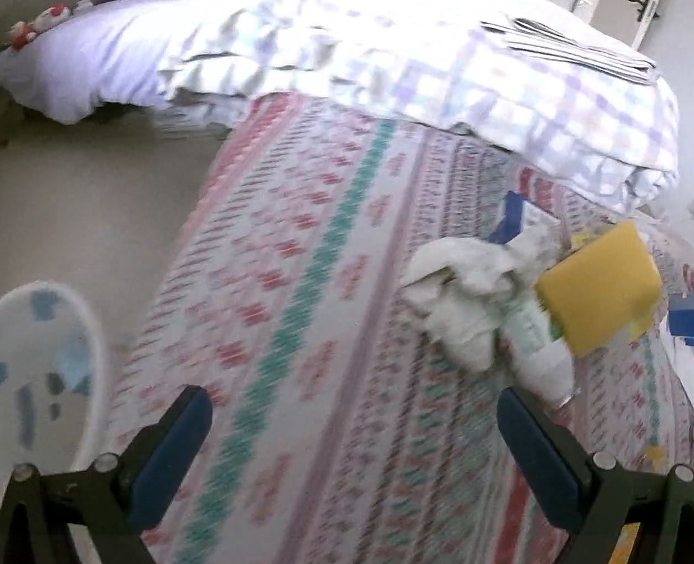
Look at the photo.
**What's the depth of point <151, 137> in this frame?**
79.9 centimetres from the camera.

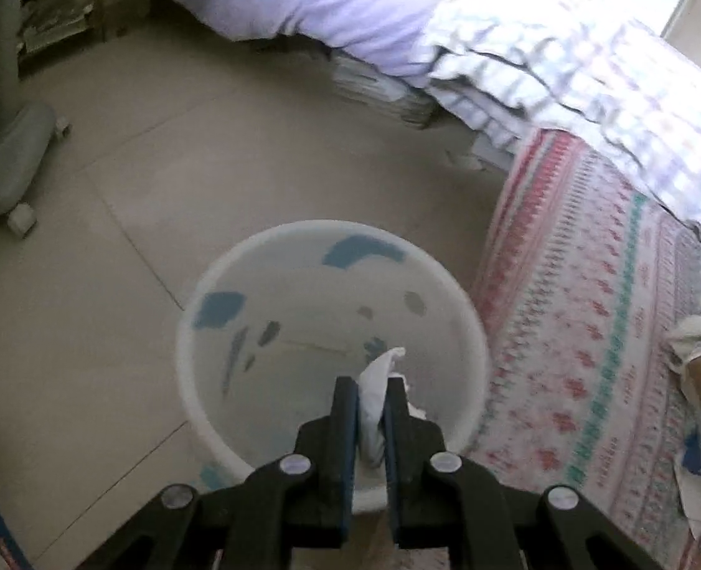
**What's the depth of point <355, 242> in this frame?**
27.0 centimetres from the camera.

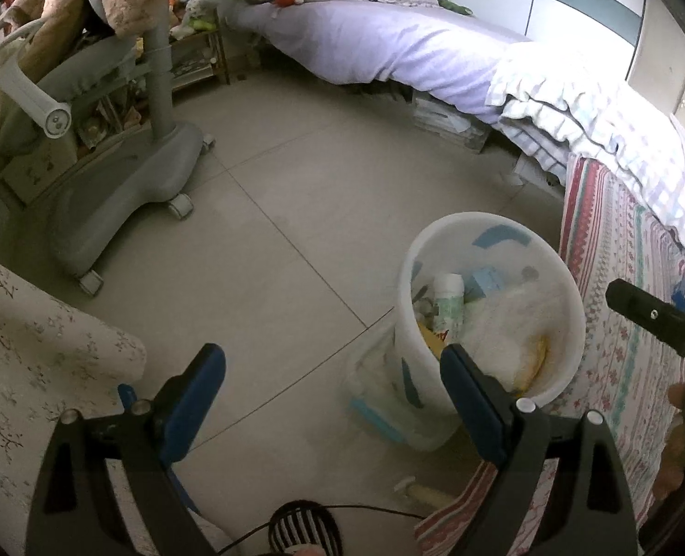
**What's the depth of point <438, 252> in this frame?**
26.8 centimetres from the camera.

